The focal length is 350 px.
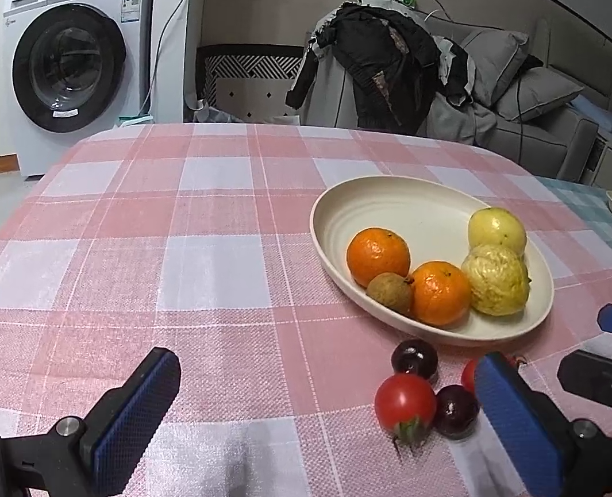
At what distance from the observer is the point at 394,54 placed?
3.021ft

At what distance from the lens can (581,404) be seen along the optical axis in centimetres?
16.4

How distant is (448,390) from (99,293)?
218 millimetres

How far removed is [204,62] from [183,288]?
1624 millimetres

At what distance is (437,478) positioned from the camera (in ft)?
0.443

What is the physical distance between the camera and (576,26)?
149.3 cm

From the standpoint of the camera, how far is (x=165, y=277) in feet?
0.737

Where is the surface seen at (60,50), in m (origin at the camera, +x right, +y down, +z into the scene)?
(-0.920, -0.725, 0.913)

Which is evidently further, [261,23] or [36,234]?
[261,23]

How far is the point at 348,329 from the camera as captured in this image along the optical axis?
210 mm

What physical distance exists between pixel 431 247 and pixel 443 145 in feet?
1.045

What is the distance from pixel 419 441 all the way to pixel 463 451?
0.025 metres

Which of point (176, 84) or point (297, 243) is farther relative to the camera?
point (176, 84)

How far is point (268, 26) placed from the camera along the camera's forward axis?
1.447 meters

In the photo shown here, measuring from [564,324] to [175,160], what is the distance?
411 millimetres

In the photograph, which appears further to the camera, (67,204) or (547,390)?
(67,204)

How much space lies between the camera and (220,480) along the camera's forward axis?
5.07 inches

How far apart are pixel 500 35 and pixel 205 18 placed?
1352 millimetres

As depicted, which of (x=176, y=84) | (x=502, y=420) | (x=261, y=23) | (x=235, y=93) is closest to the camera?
(x=502, y=420)

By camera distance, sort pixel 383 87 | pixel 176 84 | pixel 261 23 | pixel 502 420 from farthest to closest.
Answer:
pixel 261 23 > pixel 176 84 > pixel 383 87 > pixel 502 420

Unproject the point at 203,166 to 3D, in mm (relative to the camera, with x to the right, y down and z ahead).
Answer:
(-109, -86, 357)

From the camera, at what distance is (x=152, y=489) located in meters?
0.119

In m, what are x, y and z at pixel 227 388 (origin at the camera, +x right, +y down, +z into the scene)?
(-0.041, 0.071, 0.168)
